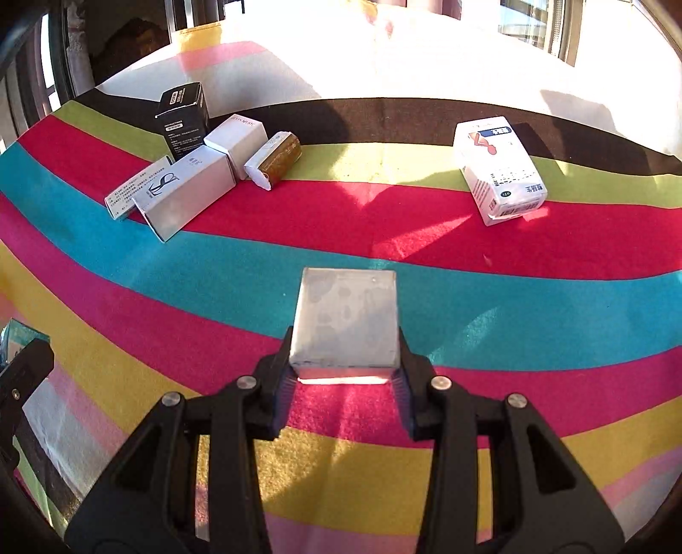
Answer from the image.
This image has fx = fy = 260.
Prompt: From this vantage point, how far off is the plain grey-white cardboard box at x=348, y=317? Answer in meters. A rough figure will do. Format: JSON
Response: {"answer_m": 0.10}

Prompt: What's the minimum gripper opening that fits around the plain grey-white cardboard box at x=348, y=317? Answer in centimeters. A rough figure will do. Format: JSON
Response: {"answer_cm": 4}

